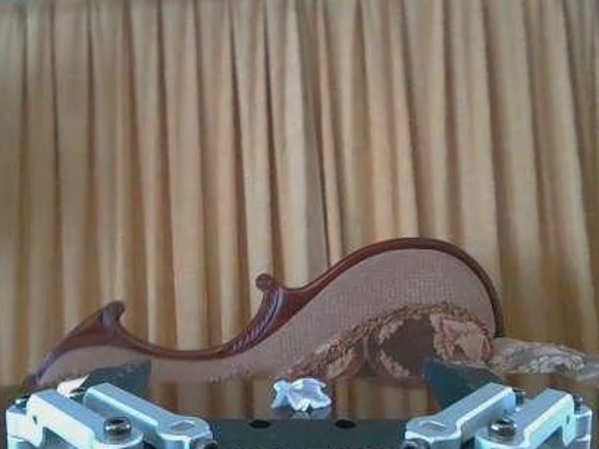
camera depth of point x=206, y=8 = 106.7in.
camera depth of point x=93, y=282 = 103.0in.
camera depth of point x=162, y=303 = 102.1in.
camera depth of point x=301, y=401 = 26.3in.
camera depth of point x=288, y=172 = 101.9in.
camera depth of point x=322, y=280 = 81.6in.
